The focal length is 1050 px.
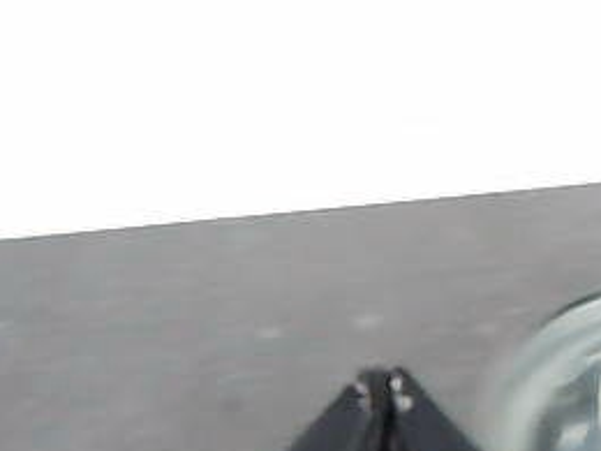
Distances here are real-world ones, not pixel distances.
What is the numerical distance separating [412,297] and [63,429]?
244 mm

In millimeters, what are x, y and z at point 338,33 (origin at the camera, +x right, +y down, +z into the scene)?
(30, -153, 828)

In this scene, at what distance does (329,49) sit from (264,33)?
0.176ft

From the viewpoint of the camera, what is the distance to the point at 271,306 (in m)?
0.719

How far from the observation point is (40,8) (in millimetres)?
787

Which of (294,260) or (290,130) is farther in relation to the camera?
(290,130)

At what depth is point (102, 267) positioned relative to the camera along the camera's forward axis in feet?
2.597

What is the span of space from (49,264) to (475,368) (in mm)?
344

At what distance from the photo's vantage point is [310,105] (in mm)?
849

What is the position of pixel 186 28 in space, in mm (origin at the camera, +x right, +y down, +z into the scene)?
(-87, -151, 808)

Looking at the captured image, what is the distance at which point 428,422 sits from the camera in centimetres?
11.2

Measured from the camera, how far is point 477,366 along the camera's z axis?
0.630 m

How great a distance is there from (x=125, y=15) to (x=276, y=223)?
199 millimetres

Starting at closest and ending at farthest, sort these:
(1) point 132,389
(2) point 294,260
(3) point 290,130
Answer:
(1) point 132,389 < (2) point 294,260 < (3) point 290,130

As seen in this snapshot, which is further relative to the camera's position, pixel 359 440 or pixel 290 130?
pixel 290 130

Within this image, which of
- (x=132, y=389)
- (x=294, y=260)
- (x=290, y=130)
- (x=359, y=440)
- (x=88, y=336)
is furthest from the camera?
(x=290, y=130)

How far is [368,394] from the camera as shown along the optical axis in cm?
12.1

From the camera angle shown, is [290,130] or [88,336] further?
[290,130]

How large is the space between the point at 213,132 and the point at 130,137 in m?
0.065

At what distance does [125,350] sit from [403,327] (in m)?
0.177

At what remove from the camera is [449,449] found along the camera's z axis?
0.106 meters

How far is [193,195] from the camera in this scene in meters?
0.864

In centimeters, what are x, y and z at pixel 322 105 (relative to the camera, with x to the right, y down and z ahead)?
(1.8, -9.8, 85.0)
